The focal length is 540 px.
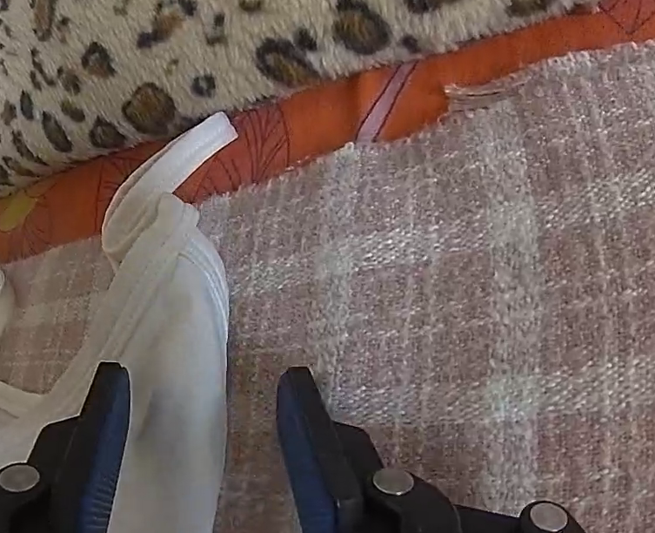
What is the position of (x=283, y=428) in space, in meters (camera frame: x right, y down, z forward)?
(-0.008, 0.034, 0.109)

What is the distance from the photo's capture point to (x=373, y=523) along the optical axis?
7.8 cm

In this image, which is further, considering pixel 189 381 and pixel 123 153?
pixel 123 153

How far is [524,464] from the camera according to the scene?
0.093 meters

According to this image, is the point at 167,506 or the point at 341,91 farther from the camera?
the point at 341,91

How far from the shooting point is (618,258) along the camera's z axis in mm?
99

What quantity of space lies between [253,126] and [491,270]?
0.323ft

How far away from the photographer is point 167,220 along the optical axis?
0.152m

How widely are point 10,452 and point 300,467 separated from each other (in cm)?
12.2

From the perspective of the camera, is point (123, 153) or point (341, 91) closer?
point (341, 91)

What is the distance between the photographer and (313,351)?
128 millimetres

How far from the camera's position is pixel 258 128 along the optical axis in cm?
17.4

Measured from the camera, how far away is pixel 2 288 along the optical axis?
0.217 metres

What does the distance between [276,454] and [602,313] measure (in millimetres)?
79

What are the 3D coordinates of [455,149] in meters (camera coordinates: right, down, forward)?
(0.033, -0.028, 0.130)

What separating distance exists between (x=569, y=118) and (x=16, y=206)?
274 mm

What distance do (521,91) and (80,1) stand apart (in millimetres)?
148

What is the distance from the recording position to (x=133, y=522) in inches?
4.73

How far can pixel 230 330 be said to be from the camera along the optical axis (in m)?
0.145

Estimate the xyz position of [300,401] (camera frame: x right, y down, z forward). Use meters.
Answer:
(-0.005, 0.027, 0.106)

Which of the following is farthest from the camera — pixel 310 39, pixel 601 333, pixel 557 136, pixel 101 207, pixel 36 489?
pixel 101 207

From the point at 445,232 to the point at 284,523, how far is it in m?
0.075

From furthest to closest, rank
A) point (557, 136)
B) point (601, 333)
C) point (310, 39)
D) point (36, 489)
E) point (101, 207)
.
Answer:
point (101, 207) → point (310, 39) → point (557, 136) → point (601, 333) → point (36, 489)
